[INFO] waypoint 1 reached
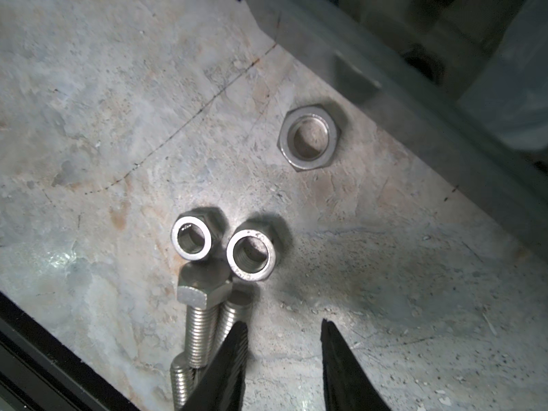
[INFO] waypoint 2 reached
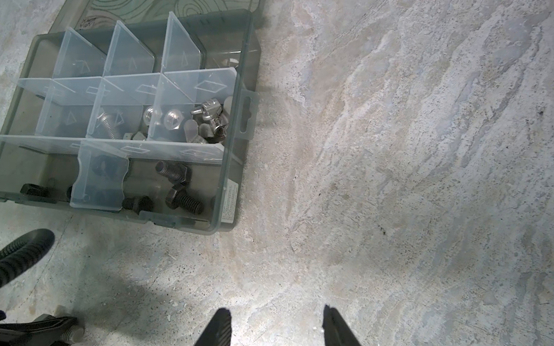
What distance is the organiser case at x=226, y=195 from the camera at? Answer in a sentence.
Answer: Its depth is about 20.5 centimetres.
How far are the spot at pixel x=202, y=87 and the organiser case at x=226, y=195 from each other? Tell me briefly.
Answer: Straight line: 10.9 centimetres.
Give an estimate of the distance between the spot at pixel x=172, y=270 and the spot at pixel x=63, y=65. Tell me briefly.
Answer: Estimated: 24.9 centimetres.
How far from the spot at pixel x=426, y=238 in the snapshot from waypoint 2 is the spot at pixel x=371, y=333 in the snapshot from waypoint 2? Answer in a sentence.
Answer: My estimate is 8.3 centimetres.
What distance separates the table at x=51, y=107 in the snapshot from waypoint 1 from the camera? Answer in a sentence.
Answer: The depth is 12.8 centimetres.
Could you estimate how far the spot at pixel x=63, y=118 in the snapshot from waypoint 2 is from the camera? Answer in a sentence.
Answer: The camera is 27.6 centimetres from the spot at pixel x=63, y=118 in the snapshot from waypoint 2.
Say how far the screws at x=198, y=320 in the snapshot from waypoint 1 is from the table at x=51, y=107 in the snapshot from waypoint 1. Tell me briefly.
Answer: 13.2 centimetres
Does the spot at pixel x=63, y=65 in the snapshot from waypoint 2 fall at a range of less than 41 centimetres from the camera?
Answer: Yes.
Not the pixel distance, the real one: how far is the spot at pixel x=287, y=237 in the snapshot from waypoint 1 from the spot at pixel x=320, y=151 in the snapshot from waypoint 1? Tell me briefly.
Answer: 4.1 centimetres or so.
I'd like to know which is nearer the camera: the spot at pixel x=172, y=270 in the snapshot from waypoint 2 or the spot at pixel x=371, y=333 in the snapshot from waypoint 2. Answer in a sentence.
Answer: It's the spot at pixel x=371, y=333 in the snapshot from waypoint 2.
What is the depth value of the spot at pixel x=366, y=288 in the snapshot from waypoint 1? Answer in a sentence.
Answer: It's 11.0 centimetres away.
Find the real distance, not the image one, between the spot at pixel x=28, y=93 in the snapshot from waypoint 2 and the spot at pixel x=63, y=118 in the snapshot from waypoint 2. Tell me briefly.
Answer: approx 7.8 centimetres
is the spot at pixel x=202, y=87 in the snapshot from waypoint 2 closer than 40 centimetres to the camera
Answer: Yes.
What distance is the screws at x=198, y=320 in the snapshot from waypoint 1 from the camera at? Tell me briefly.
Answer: About 11.1 centimetres from the camera.
